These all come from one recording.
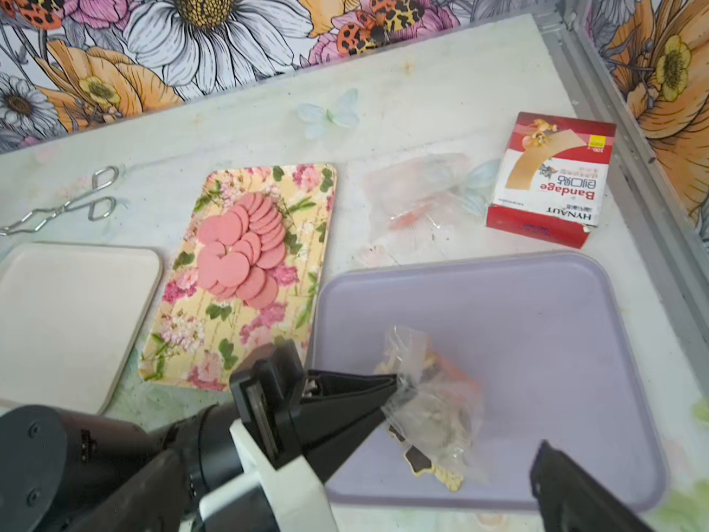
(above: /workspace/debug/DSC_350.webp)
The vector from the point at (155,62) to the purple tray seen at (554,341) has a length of 749 millimeters.
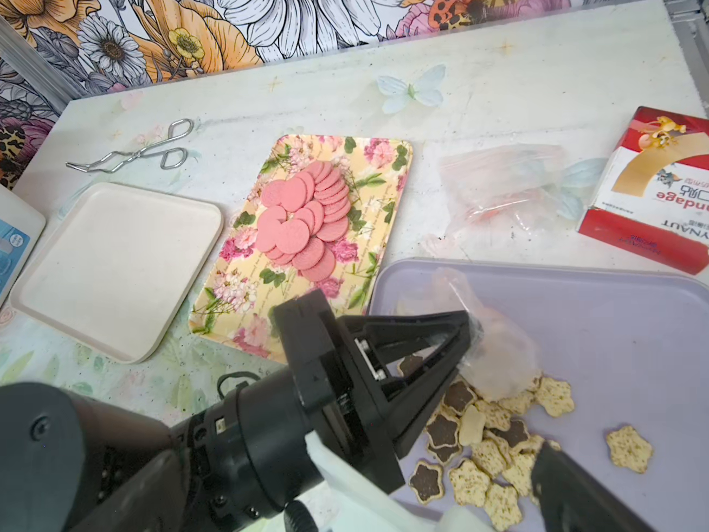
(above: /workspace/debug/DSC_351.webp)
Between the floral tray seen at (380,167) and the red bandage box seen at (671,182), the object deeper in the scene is the floral tray.
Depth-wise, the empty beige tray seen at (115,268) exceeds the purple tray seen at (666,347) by 214 millimeters.
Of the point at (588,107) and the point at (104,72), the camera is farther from the point at (104,72).
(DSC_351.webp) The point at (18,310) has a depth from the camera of 536 millimeters.
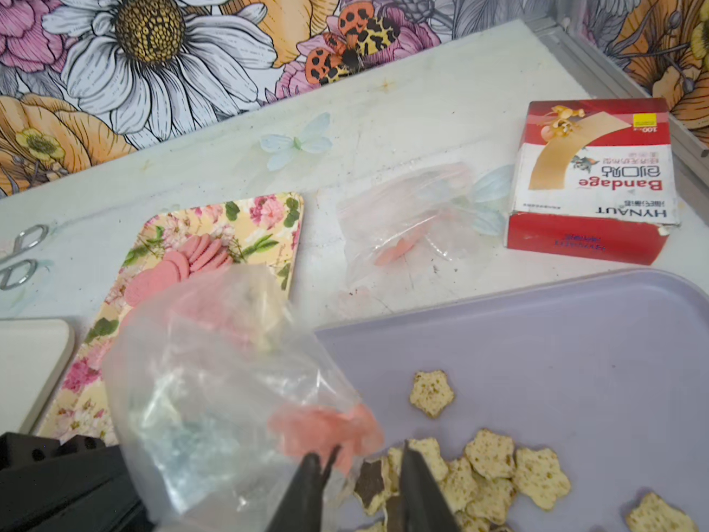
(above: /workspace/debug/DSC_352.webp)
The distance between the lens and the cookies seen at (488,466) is 215 millimeters.
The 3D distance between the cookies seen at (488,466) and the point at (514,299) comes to 113 millimeters.
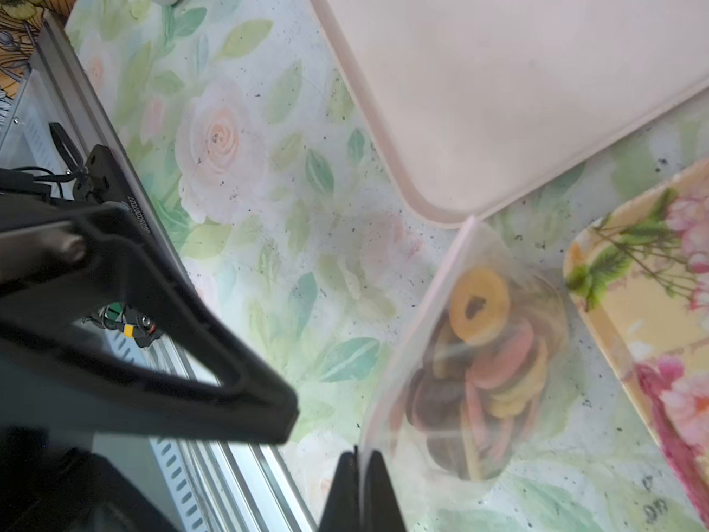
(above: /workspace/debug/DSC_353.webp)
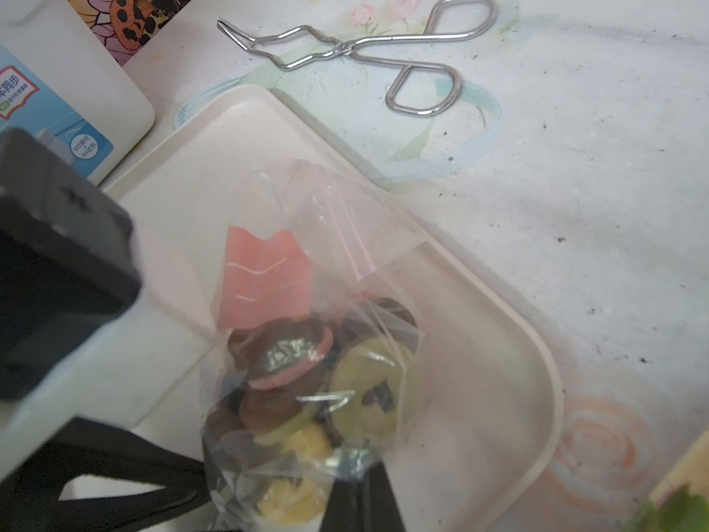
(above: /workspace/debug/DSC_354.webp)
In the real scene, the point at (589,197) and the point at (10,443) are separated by 204 millimeters, point to point.
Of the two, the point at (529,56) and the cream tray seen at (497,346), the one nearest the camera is the cream tray seen at (497,346).
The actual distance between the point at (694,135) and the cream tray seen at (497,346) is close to 127 millimeters.
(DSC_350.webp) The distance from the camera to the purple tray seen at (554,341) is 359 millimeters.
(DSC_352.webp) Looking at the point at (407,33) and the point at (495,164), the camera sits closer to the point at (495,164).
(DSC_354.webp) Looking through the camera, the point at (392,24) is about 270 millimeters away.
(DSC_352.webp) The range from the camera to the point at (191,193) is 471 millimeters.
